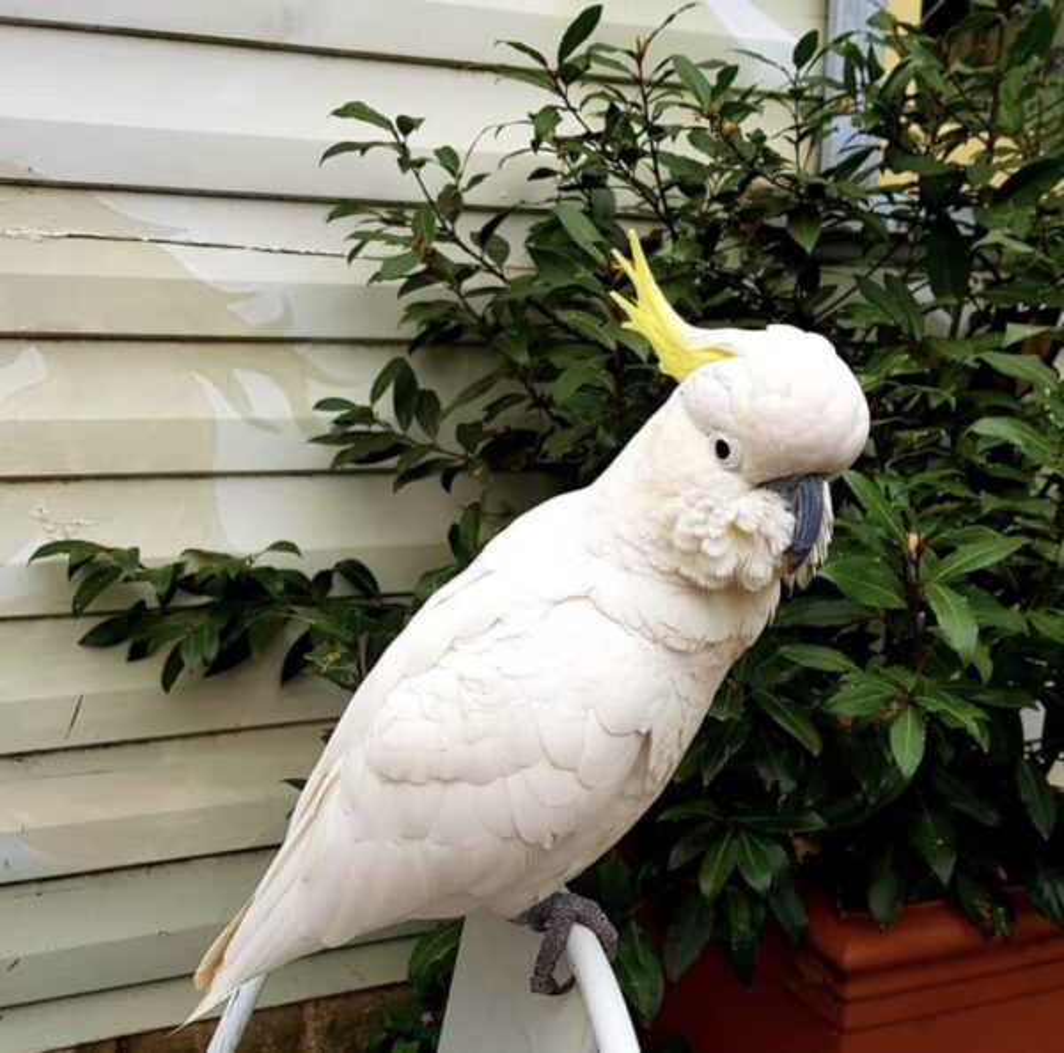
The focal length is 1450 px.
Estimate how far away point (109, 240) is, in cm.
97.0
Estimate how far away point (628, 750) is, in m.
0.662
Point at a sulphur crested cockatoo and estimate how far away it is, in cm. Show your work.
Location: (563, 663)
Endpoints: (195, 1014), (829, 344)
Apparent span = sqrt((829 - 195)**2 + (1014 - 344)**2) = 922 px
Actual span ~ 42.7 cm
Distance = focal length * actual span / apparent span = 1450 * 42.7 / 922 = 67.2 cm
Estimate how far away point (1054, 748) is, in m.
0.904
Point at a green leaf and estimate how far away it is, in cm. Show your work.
Location: (639, 972)
Endpoints: (630, 922), (648, 1023)
Apparent span = sqrt((648 - 630)**2 + (1023 - 922)**2) = 103 px
Actual span ~ 5.9 cm
Distance = focal length * actual span / apparent span = 1450 * 5.9 / 103 = 83.1 cm
